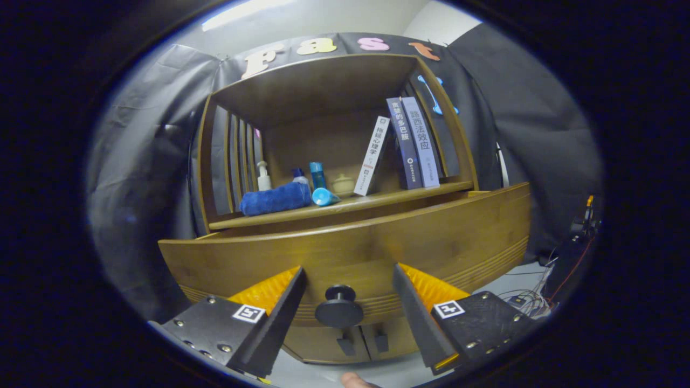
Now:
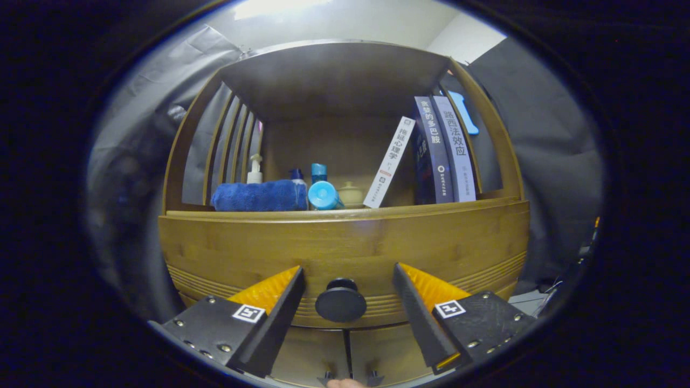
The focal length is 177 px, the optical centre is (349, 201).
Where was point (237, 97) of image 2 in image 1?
[234, 115]
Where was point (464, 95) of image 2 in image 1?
[443, 77]
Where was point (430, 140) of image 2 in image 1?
[400, 138]
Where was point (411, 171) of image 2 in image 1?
[393, 156]
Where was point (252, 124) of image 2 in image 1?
[251, 134]
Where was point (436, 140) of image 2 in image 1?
[406, 137]
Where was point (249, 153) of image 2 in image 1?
[255, 160]
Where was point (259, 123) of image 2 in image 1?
[256, 131]
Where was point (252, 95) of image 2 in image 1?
[246, 112]
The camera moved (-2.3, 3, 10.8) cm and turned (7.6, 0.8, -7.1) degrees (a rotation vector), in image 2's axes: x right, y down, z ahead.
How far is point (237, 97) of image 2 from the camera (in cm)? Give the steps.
Same point in image 1: (234, 115)
Lens distortion: too large to triangulate
Estimated depth ~ 32.2 cm
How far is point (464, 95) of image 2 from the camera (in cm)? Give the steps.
Same point in image 1: (443, 77)
Lens distortion: too large to triangulate
Estimated depth ~ 64.2 cm
